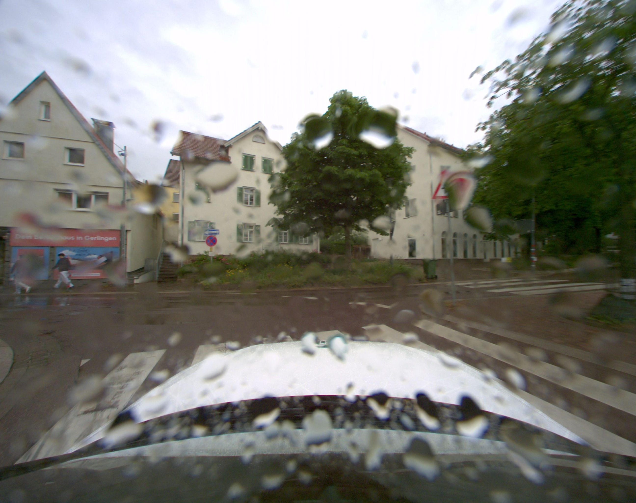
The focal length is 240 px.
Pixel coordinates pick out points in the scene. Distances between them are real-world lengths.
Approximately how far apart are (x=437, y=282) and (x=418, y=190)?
6.84 m

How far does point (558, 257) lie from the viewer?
15.5 metres

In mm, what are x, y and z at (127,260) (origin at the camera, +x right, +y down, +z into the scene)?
(-11644, 592, 14244)

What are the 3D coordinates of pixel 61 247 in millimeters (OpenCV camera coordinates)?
(-14668, -118, 13362)

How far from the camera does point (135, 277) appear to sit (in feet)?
47.3

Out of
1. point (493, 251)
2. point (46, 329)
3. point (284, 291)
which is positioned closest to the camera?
point (46, 329)

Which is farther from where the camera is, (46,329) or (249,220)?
(249,220)

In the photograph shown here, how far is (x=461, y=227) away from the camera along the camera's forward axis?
22.7 m

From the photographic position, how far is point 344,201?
1065 cm

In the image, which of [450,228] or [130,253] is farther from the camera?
[450,228]

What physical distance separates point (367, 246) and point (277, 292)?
18008 millimetres

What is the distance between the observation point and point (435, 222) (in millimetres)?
20313

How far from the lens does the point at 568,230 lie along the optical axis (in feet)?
71.5

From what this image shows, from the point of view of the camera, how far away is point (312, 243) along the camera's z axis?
1977 cm

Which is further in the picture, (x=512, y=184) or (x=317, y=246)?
(x=317, y=246)

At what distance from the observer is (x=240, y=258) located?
15642 mm

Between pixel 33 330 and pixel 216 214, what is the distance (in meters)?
12.0

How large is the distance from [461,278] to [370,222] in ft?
18.2

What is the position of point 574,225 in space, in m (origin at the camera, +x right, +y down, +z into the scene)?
(22.95, -2.19, 21.65)

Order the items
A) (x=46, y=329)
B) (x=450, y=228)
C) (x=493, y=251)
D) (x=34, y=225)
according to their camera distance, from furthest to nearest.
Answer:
1. (x=493, y=251)
2. (x=450, y=228)
3. (x=34, y=225)
4. (x=46, y=329)

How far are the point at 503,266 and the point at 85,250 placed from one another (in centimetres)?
2530

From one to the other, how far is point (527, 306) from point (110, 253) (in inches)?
762

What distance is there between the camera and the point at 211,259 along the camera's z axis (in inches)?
583
